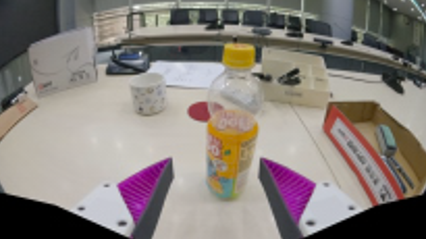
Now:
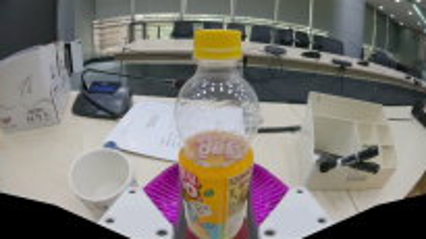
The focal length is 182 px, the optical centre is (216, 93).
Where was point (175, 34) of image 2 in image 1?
[172, 21]
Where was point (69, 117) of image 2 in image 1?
[104, 77]
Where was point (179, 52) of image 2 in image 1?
[180, 36]
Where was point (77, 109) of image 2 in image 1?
[110, 70]
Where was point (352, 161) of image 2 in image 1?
[284, 78]
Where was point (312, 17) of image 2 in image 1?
[304, 2]
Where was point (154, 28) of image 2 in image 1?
[152, 16]
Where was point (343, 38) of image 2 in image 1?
[332, 21]
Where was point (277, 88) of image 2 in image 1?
hidden
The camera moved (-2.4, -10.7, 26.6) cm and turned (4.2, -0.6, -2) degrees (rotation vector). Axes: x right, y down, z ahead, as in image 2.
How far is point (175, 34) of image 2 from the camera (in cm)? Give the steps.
Match in image 1: (172, 21)
Lens distortion: too large to triangulate
Depth by eye ≈ 433.6 cm
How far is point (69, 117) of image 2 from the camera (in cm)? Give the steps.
Match in image 1: (104, 77)
Lens distortion: too large to triangulate
Depth by eye ≈ 40.2 cm
